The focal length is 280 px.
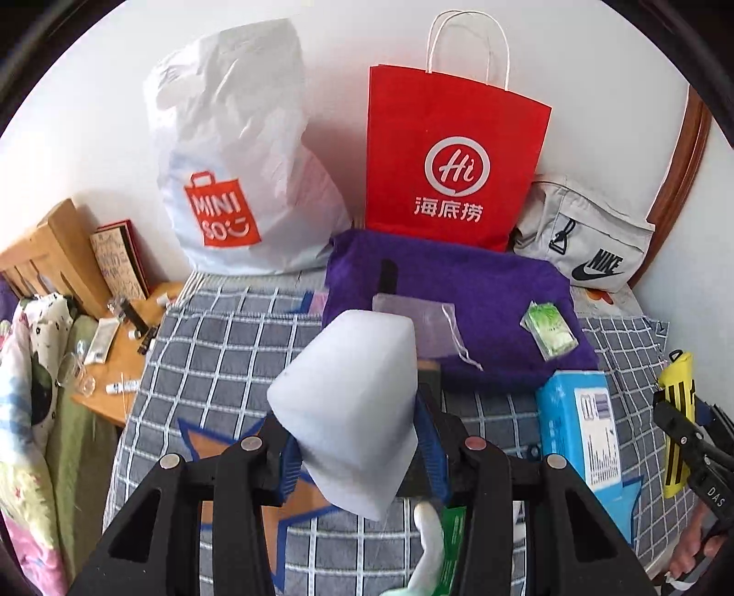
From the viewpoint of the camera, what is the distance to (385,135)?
0.915 feet

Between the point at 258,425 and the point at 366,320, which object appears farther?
the point at 258,425

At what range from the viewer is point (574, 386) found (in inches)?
9.16

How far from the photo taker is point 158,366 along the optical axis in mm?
280

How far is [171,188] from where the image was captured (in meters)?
0.257

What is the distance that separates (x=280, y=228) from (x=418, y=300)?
0.621 feet

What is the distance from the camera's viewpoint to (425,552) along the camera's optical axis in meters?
0.165

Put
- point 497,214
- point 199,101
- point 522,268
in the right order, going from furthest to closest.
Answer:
point 522,268
point 497,214
point 199,101

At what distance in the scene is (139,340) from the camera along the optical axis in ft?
1.623

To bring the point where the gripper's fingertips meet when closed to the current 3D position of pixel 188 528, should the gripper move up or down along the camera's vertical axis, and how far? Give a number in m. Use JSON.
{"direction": "down", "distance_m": 0.020}

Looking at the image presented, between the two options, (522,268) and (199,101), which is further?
(522,268)

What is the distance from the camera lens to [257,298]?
0.354 m

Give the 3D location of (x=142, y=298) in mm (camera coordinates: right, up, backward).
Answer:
(-571, 52, -569)

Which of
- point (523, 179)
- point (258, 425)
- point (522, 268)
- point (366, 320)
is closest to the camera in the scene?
point (366, 320)

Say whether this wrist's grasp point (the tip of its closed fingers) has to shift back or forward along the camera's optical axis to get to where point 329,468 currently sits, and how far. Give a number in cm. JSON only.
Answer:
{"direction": "back", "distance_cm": 3.9}

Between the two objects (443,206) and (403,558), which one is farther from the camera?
(443,206)

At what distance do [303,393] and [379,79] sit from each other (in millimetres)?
317

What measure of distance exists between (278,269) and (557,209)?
0.431 m

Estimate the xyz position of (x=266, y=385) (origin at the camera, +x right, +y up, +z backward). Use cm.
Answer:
(-10.4, -7.3, -28.7)

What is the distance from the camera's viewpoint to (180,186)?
0.247m

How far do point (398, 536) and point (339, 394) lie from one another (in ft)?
0.723

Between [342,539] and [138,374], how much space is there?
0.525 metres

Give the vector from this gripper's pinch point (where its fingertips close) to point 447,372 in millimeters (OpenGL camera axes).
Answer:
(84, -19, -135)

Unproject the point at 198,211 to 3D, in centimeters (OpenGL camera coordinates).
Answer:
(-19.1, 12.6, -27.2)

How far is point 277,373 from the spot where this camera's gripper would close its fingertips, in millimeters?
192

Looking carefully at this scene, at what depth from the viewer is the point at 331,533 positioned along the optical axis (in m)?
0.200

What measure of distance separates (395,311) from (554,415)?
0.223m
